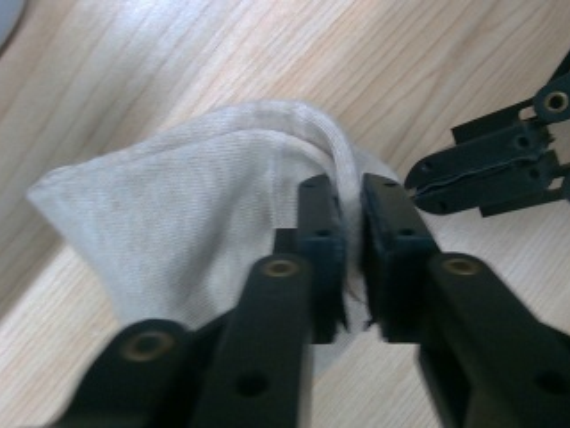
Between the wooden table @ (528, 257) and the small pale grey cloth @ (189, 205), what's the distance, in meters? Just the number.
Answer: 0.126
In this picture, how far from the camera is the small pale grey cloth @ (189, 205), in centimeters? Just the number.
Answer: 10.8
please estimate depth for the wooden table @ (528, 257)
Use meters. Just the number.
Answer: 0.142
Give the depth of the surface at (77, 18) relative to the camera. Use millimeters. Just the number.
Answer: 121
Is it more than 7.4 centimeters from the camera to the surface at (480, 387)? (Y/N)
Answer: N
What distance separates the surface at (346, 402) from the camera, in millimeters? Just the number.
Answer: 139
